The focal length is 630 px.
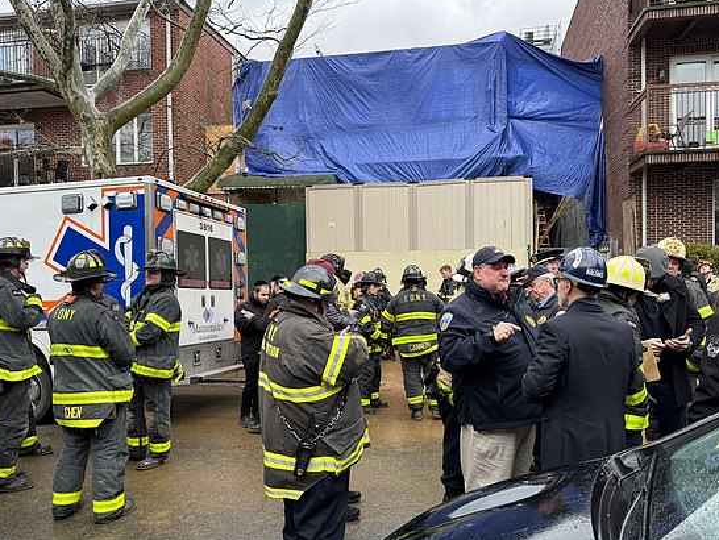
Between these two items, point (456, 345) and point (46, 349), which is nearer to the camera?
point (456, 345)

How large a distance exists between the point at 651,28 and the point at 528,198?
4.36 m

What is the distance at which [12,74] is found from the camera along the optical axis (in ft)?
38.5

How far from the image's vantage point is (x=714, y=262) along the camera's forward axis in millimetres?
12328

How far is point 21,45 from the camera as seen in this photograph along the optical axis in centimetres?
1864

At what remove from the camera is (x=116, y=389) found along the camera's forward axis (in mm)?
4739

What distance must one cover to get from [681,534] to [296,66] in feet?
57.5

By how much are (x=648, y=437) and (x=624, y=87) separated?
11053 millimetres

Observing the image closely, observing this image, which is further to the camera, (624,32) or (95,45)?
(95,45)

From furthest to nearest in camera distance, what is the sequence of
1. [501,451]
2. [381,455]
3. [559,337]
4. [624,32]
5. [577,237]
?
[577,237] > [624,32] > [381,455] > [501,451] > [559,337]

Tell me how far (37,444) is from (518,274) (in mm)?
5196

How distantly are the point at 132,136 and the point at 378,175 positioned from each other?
749 centimetres

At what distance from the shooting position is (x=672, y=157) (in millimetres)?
12938

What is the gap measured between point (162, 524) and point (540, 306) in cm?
357

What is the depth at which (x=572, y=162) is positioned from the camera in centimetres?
1624

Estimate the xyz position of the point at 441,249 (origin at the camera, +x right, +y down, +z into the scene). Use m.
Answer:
(1.93, -0.48, 14.80)

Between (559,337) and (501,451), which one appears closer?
(559,337)

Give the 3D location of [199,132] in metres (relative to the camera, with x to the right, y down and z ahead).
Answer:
(-4.68, -4.02, 18.55)

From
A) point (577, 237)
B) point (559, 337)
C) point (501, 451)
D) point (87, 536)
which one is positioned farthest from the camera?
point (577, 237)

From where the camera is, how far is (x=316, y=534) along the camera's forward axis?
3.45m

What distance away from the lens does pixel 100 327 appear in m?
4.62

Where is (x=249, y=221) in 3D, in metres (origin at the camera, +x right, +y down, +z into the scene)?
(-2.90, -1.27, 16.67)

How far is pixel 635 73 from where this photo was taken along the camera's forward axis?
14.4 metres
